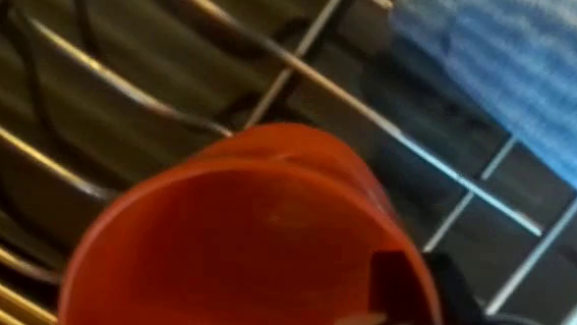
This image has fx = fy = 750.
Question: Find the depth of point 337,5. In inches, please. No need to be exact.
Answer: Estimated at 10 inches.

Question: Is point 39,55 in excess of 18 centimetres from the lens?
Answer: yes

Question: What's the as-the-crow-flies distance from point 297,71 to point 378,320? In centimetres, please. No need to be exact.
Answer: About 15 centimetres.

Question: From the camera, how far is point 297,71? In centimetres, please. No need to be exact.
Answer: About 26 centimetres from the camera.

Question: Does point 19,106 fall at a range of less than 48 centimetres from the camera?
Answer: yes

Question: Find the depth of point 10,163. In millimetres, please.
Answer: Maybe 271 millimetres.

